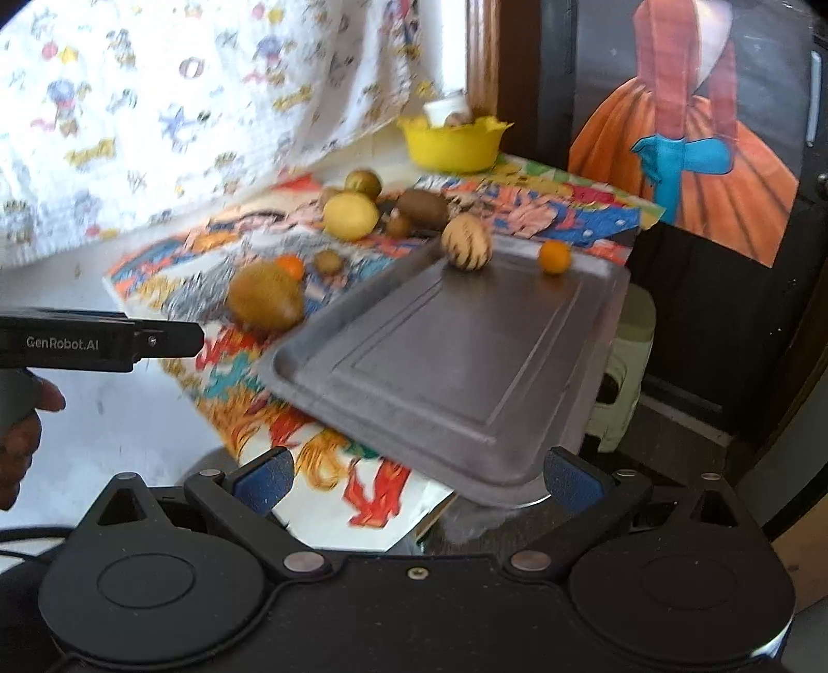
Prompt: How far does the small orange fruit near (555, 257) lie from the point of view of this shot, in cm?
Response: 33.5 cm

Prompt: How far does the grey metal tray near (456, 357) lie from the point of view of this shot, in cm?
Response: 26.3 cm

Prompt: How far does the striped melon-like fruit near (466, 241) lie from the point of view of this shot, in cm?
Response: 33.9 cm

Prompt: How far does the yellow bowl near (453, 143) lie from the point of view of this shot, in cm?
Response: 58.5 cm

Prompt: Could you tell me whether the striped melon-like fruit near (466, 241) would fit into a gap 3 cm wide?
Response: No

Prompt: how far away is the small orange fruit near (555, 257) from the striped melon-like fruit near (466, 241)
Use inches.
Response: 3.3 in

